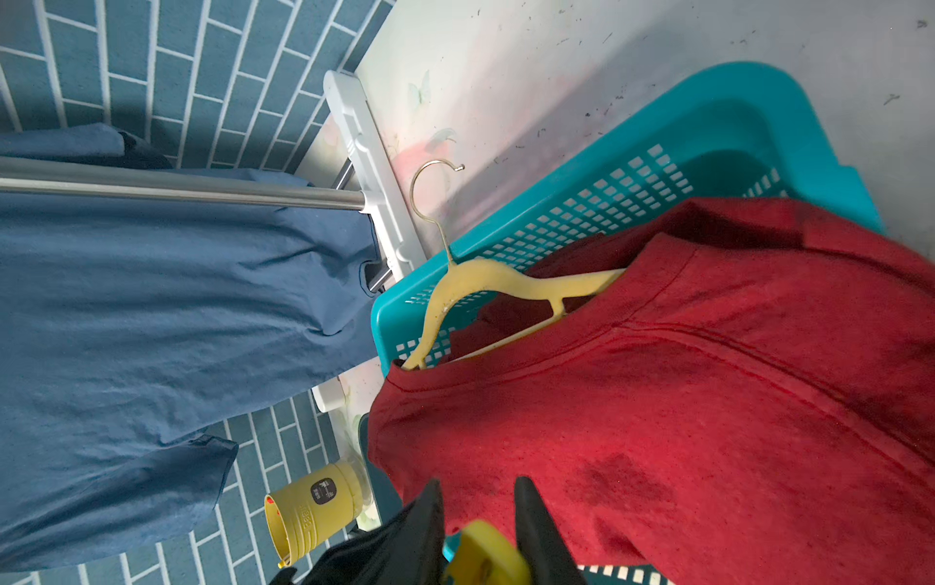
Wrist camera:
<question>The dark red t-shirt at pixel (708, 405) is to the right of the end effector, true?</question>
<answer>Yes</answer>
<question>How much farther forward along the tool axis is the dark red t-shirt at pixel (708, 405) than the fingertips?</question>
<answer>2.2 inches</answer>
